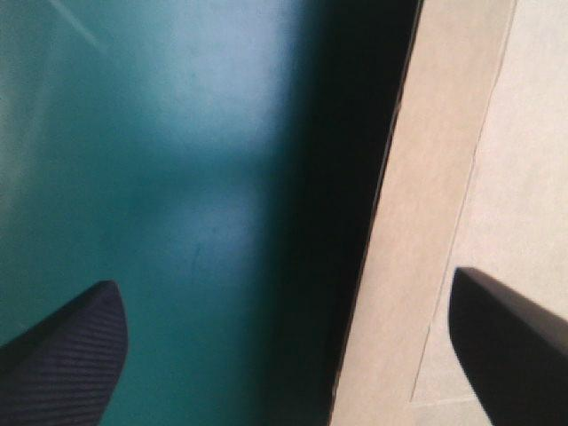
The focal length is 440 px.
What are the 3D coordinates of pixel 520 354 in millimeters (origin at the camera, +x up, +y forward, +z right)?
(-32, 88, 48)

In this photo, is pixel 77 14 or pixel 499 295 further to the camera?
pixel 77 14

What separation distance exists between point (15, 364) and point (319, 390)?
0.179 m

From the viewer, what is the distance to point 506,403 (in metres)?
0.094

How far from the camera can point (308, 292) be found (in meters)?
0.211

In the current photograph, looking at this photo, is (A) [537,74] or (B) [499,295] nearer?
(B) [499,295]

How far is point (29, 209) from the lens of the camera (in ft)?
0.530

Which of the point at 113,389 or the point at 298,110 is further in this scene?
the point at 298,110

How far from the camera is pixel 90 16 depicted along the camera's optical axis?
0.153m

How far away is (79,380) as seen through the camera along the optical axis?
96 millimetres

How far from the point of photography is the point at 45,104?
155mm

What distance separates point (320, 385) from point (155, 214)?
0.411 ft

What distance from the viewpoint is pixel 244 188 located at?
188mm

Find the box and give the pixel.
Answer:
[461,133]

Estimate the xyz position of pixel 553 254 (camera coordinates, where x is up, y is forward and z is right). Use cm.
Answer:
(-3.7, 26.1, 16.1)

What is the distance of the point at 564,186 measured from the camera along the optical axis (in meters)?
0.249

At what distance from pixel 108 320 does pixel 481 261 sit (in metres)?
0.203
